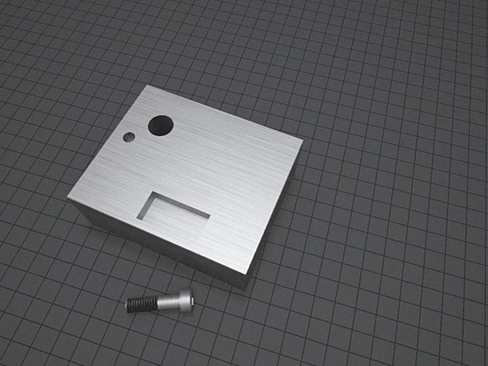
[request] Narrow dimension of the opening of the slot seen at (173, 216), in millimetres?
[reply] 21
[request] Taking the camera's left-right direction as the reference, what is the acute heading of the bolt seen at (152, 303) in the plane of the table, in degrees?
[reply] 5
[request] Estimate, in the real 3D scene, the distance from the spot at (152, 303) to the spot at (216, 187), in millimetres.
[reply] 87
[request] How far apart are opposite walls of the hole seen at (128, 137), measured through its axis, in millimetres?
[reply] 9
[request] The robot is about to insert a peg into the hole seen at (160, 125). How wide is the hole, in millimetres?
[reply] 18
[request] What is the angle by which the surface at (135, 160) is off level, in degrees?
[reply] 0
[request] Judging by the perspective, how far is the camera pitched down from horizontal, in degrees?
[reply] 63
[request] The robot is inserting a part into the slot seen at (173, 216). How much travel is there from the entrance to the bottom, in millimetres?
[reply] 10
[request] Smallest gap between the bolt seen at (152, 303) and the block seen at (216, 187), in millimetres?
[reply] 14
